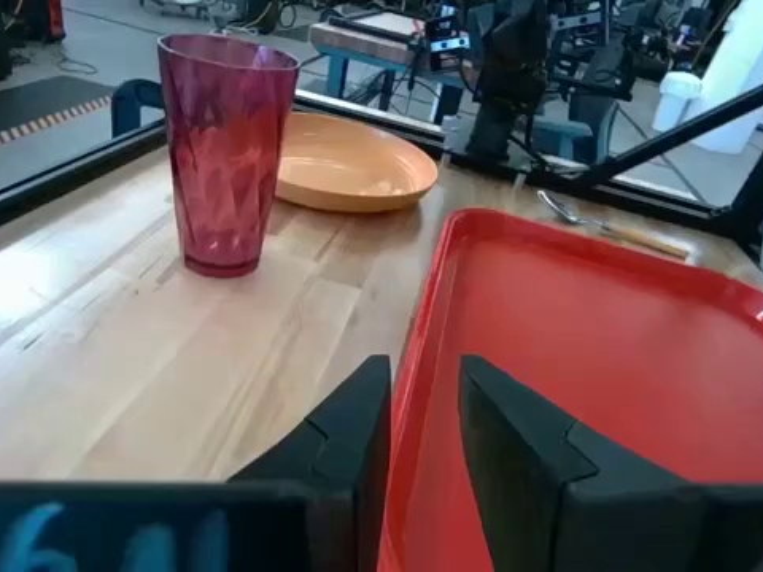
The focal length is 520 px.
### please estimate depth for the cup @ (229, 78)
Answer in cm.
31.1 centimetres

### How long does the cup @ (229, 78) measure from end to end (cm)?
17.2 centimetres

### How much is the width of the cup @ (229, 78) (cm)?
7.3 centimetres

